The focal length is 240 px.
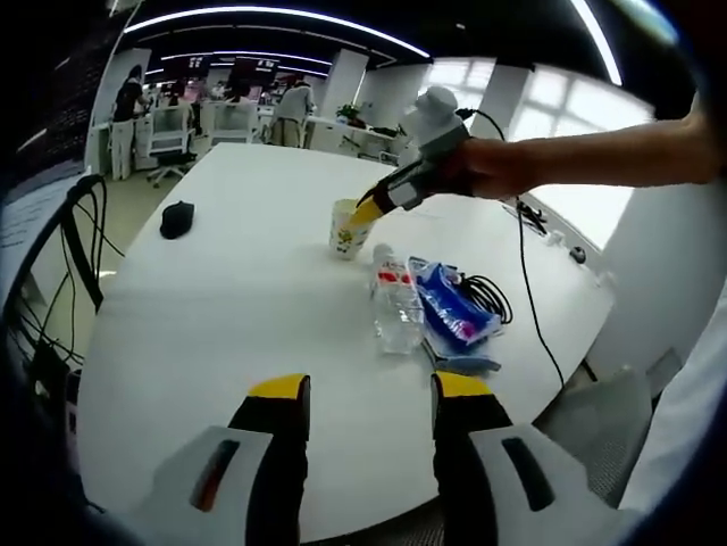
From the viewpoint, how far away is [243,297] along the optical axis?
0.26 m

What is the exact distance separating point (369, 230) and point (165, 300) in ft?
1.01

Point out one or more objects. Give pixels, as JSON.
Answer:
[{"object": "water bottle", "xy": [393, 302]}]

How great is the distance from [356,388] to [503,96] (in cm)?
370.3

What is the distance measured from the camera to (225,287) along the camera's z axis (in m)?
0.26

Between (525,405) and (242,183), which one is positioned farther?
(242,183)

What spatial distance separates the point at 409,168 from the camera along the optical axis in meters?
0.30

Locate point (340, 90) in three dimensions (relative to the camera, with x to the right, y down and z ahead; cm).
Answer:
(-71.2, -423.0, 446.7)

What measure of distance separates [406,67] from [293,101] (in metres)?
3.83

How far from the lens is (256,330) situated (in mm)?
235

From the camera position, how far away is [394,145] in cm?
317.1

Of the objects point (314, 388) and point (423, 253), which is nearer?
point (314, 388)

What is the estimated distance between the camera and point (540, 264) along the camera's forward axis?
0.75m

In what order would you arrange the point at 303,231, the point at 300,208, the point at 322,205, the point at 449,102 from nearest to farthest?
the point at 449,102, the point at 303,231, the point at 300,208, the point at 322,205

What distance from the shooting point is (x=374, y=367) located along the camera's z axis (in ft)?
0.81

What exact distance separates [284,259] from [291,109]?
2.62 meters

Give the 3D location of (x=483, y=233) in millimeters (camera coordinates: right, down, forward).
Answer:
(386, -124, 749)

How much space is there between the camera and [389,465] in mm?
162
